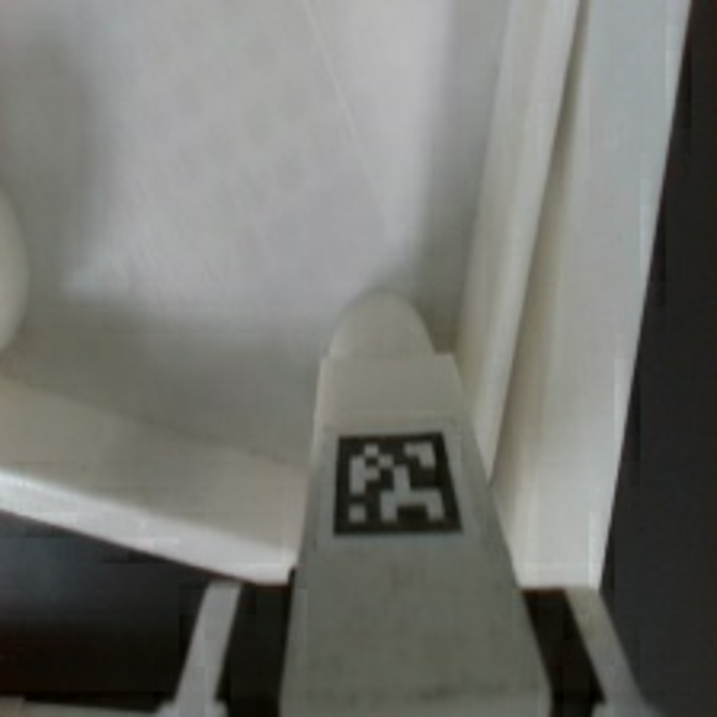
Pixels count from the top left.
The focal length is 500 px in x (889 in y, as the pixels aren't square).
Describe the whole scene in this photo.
A pale gripper finger bearing a black-and-white square marker reaches up from the bottom of the frame, over a white, shallow, tray-like surface with raised edges. A rounded white shape is partly visible at the left edge. Dark areas lie beyond the white edges at the right and lower left.

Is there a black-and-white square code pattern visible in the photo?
Yes, there is.

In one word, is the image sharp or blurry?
Blurry

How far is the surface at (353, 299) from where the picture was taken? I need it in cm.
14.2 cm

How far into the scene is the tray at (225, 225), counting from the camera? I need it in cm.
13.7 cm

